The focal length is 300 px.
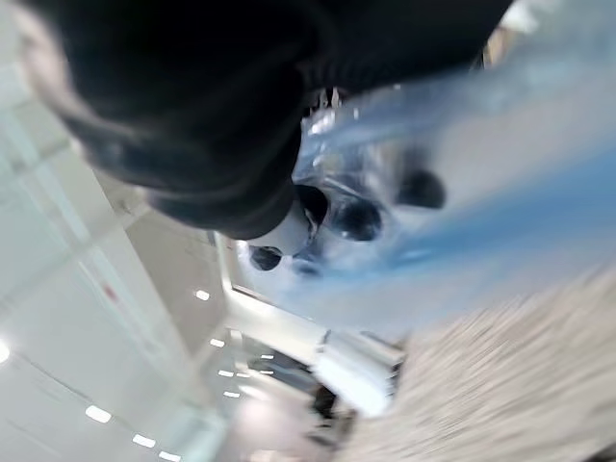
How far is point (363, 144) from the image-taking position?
4.94 inches

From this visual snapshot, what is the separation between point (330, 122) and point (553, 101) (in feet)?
0.247

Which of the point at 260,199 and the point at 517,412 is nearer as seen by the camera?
the point at 260,199

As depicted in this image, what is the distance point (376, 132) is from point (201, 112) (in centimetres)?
9.2

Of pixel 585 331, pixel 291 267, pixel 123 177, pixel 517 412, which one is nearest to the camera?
pixel 123 177

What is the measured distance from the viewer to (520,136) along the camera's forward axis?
107mm

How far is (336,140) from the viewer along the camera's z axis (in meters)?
0.122

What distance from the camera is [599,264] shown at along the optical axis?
0.535ft

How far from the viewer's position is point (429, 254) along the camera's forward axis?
13.7 centimetres

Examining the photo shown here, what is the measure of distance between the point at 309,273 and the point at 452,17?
0.344 ft

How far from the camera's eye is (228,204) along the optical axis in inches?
2.73

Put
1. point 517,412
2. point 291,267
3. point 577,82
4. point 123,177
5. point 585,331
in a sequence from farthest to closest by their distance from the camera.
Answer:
point 517,412 > point 585,331 > point 291,267 > point 577,82 > point 123,177

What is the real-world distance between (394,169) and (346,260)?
4.3cm

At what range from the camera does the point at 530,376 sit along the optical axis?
0.753 ft

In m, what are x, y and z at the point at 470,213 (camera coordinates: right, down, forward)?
(0.074, -0.013, 0.127)

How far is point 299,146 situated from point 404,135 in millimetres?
66

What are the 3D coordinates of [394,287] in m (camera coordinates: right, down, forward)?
(0.049, 0.021, 0.147)

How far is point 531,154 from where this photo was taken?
0.110 m

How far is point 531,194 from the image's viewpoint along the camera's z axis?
0.390 ft

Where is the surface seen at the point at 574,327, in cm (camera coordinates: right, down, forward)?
(18.3, 5.4, 19.6)

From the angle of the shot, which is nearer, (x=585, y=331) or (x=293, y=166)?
(x=293, y=166)

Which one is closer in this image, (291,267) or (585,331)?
(291,267)

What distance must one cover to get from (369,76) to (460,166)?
0.073 metres
